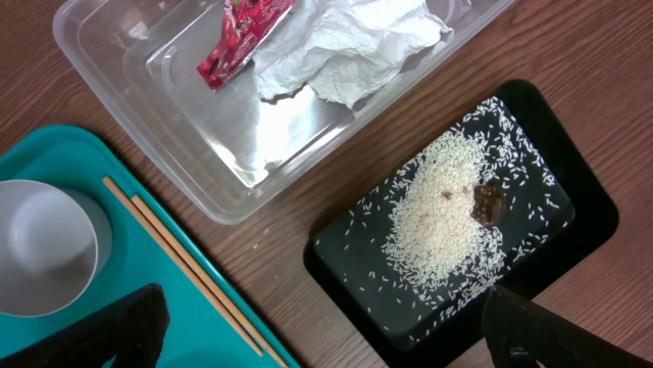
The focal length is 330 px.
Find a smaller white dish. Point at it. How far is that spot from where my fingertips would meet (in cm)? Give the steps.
Where the fingertips would meet: at (322, 304), depth: about 9.5 cm
Smaller white dish: at (55, 226), depth: about 31.9 cm
Forward = object depth - fingertip depth = 31.9 - 9.5 = 22.4 cm
Right of the fingertips: about -26.1 cm
Down from the fingertips: about 0.8 cm
Distance = sqrt(forward^2 + right^2 + down^2) = sqrt(22.4^2 + (-26.1)^2 + 0.8^2) = 34.4 cm
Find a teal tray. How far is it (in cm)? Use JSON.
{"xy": [62, 157], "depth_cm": 31.9}
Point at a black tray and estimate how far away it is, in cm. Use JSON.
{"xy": [534, 274], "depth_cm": 35.0}
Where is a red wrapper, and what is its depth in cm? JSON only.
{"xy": [239, 32], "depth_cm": 28.3}
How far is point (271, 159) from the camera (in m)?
0.333
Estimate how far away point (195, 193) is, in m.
0.232
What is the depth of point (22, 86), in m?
0.314
